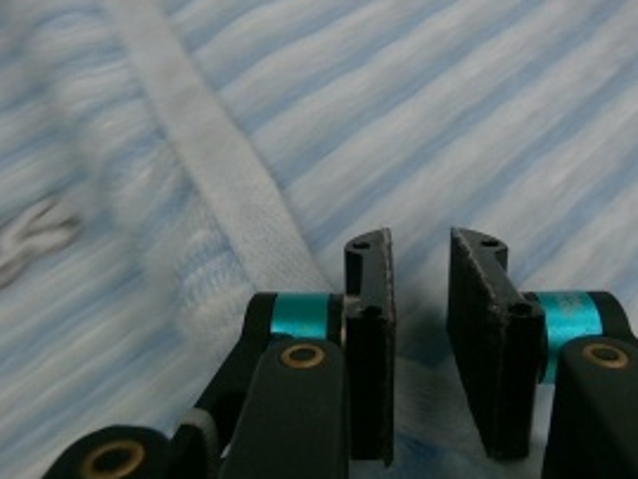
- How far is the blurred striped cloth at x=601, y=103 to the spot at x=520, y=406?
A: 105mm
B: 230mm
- A
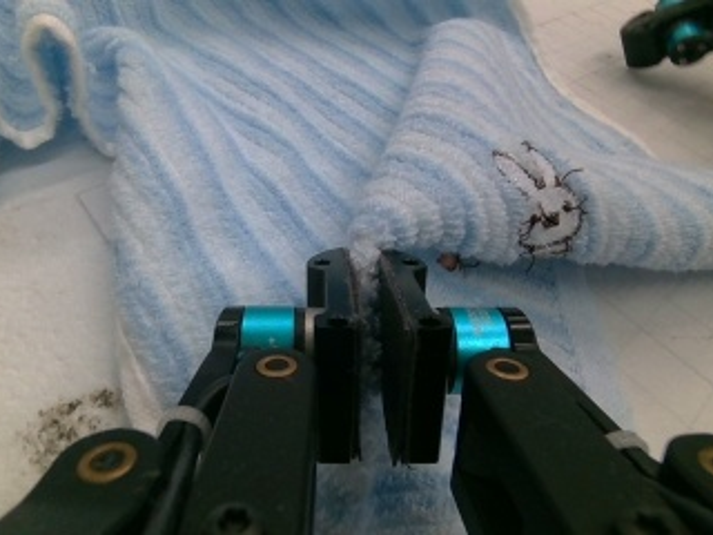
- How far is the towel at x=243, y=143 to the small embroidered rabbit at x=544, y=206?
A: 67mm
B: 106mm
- B
